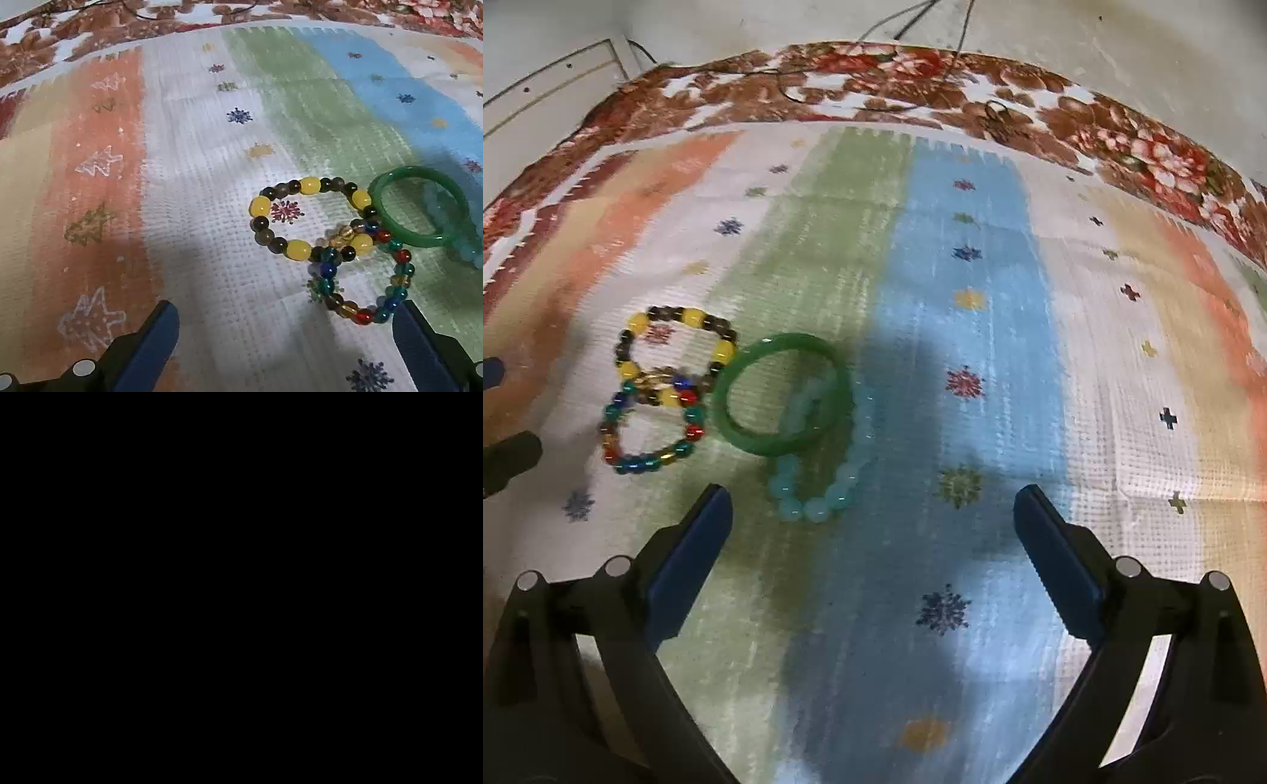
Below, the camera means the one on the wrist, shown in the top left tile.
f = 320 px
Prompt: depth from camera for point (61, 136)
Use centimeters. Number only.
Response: 27.7

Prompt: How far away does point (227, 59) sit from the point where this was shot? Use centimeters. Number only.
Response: 36.9

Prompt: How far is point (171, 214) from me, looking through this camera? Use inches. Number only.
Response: 8.0

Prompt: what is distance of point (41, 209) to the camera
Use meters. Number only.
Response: 0.213

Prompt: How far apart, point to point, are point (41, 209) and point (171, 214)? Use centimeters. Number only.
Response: 11.0

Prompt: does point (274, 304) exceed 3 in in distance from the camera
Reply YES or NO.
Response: YES.

